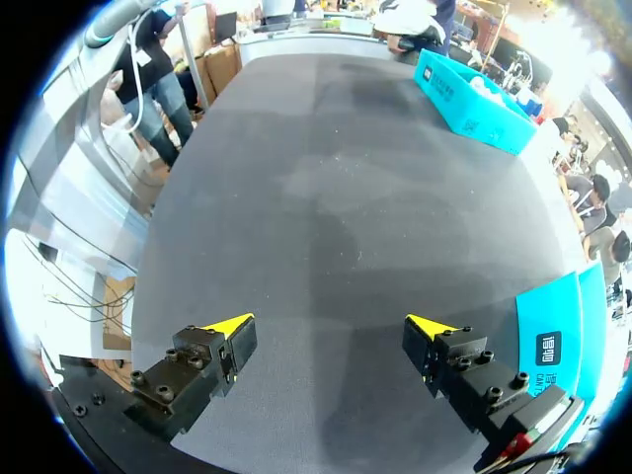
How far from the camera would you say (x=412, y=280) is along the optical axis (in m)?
0.257

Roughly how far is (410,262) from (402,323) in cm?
8.3

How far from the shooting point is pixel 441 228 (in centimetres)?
29.2

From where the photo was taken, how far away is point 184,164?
32.3 cm

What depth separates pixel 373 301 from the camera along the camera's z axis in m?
0.245

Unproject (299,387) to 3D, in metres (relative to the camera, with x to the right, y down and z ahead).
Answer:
(-0.036, 0.169, 0.199)

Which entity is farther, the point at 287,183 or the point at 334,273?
the point at 287,183

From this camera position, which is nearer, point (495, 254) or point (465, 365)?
point (465, 365)

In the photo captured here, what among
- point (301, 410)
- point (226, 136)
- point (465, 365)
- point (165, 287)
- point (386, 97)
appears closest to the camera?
point (465, 365)

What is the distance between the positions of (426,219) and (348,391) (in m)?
0.265

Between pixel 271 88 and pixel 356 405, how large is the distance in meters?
0.708

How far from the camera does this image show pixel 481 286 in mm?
257

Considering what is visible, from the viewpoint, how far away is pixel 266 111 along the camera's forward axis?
394 millimetres

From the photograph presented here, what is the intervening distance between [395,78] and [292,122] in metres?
0.469

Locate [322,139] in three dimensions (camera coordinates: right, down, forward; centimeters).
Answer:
(-1.4, -19.3, 35.4)

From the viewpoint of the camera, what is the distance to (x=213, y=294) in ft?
0.771

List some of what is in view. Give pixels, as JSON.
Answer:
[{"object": "teal wall", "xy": [563, 346]}]

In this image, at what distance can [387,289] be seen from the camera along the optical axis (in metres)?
0.251
